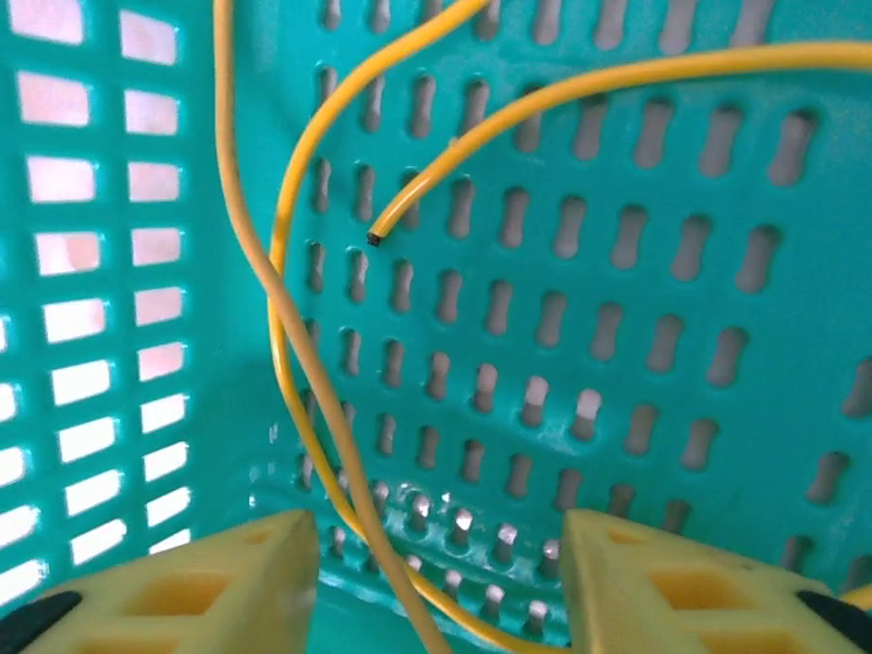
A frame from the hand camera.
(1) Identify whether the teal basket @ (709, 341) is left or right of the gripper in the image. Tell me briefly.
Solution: I'd say right.
